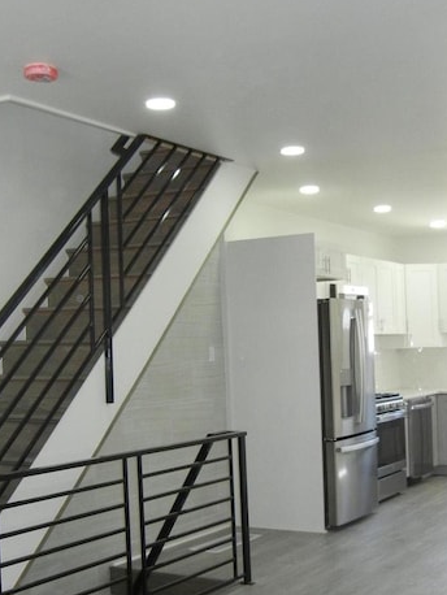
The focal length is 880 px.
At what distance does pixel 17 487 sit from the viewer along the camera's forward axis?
4.27 metres

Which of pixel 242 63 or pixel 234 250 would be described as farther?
pixel 234 250

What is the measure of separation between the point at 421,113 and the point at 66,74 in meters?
1.98

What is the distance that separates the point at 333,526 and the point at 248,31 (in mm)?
4338

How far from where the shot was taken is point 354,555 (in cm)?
596

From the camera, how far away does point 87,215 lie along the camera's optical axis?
4982 mm

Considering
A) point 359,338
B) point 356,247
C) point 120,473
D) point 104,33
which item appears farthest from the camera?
point 356,247

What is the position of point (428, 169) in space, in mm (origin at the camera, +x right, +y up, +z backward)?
(1493, 929, -6441)

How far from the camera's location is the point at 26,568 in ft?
14.0

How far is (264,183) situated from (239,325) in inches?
45.8

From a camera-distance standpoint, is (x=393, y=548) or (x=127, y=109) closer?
(x=127, y=109)

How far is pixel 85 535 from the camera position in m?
5.36

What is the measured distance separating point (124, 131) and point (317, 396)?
106 inches

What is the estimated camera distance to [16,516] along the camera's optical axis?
4290 mm

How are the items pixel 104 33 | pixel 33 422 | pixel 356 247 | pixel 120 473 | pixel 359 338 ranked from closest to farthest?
pixel 104 33 < pixel 33 422 < pixel 120 473 < pixel 359 338 < pixel 356 247

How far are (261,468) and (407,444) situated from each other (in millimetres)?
2141

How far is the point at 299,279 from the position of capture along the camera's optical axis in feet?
22.7

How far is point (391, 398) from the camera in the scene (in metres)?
8.28

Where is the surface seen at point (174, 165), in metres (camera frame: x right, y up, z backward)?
(-0.33, 0.89, -6.05)

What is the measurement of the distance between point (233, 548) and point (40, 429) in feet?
5.25

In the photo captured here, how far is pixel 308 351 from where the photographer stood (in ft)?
22.5

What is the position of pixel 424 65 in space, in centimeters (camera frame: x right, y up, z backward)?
(92, 106, -409)
